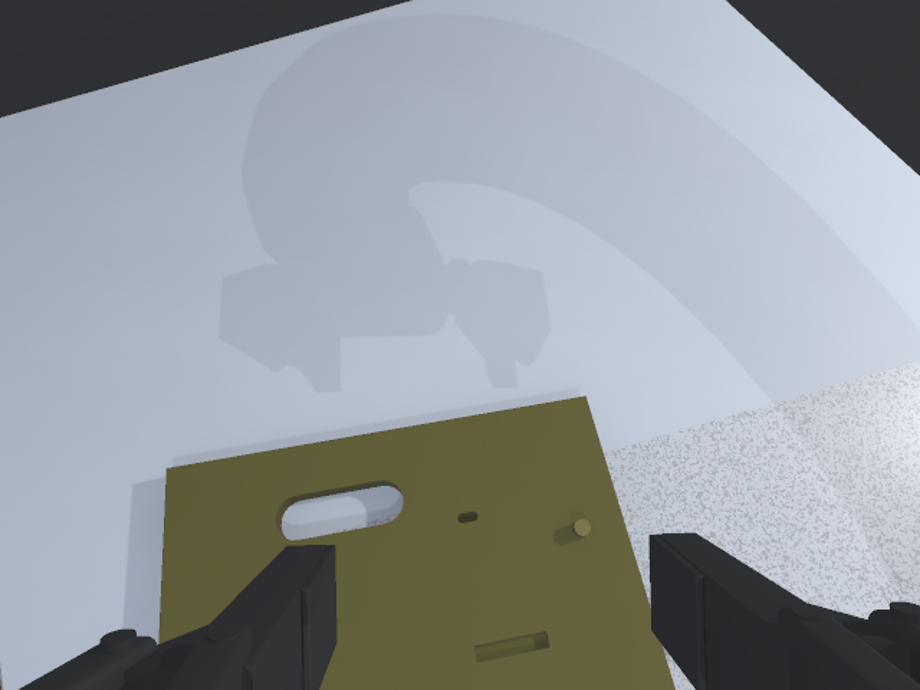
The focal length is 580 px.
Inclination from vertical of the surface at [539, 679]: 90°
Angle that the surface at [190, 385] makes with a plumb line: 90°
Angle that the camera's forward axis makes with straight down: 27°
